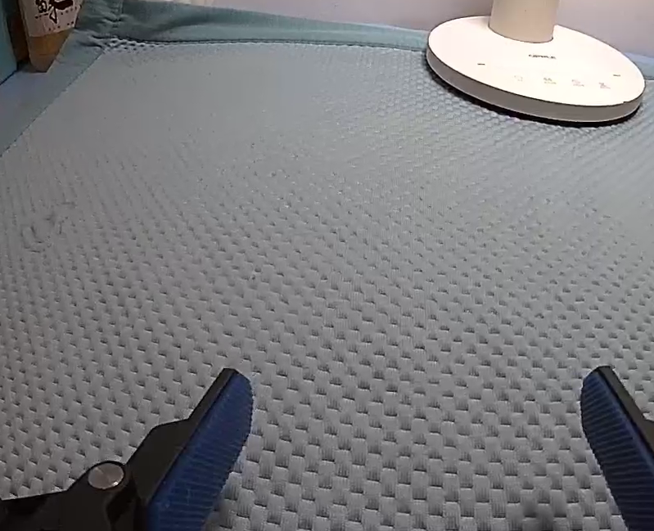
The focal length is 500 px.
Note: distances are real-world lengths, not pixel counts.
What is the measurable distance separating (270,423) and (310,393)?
1.6 centimetres

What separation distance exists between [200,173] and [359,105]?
0.102m

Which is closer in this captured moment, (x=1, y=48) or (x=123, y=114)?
(x=123, y=114)

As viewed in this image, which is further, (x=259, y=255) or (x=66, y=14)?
(x=66, y=14)

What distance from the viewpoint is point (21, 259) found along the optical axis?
0.201 m

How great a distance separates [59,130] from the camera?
28.0cm

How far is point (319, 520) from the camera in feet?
0.410

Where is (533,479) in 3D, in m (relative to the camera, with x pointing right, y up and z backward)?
(0.057, -0.062, -0.127)

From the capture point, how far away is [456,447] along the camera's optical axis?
137mm

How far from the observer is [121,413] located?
15.2cm

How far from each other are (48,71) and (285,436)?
35.0 cm

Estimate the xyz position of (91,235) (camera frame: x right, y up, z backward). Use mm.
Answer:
(-108, 12, -211)

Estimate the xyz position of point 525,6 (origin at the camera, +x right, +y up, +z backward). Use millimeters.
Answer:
(135, 184, -302)

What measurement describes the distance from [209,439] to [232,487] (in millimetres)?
47

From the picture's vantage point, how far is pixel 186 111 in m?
0.285

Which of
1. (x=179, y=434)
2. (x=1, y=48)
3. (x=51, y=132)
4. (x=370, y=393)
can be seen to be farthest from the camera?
(x=1, y=48)

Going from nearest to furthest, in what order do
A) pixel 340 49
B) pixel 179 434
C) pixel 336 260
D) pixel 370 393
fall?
1. pixel 179 434
2. pixel 370 393
3. pixel 336 260
4. pixel 340 49

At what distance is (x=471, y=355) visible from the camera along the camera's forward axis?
6.27 inches

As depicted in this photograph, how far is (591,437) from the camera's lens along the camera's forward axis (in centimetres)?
10.1

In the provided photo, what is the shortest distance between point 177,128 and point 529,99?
7.94 inches

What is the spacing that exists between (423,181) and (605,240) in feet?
0.285

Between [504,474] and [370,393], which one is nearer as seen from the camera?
[504,474]

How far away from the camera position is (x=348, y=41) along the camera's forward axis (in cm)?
34.5
